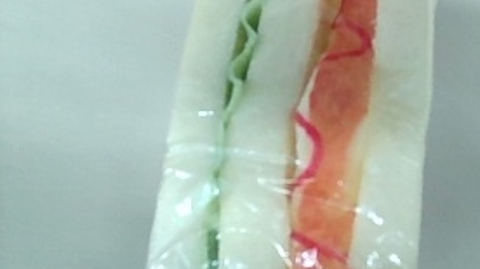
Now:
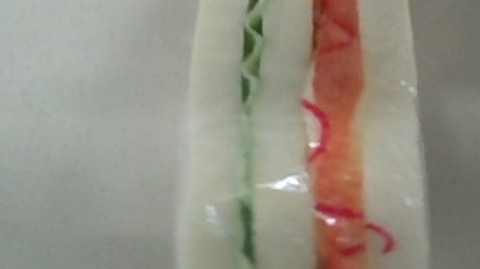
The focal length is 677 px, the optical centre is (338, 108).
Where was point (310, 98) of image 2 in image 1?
moved
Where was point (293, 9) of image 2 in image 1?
moved
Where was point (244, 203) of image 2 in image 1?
moved
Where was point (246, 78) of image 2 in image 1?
moved
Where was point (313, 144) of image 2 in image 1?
moved
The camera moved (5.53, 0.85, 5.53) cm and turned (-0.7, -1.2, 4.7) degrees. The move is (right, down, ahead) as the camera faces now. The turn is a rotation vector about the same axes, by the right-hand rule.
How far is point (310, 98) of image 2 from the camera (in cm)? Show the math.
Same point in image 1: it moved, so can't triangulate
Depth ≈ 13.1 cm
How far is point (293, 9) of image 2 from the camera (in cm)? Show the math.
Same point in image 1: it moved, so can't triangulate
Depth ≈ 14.4 cm
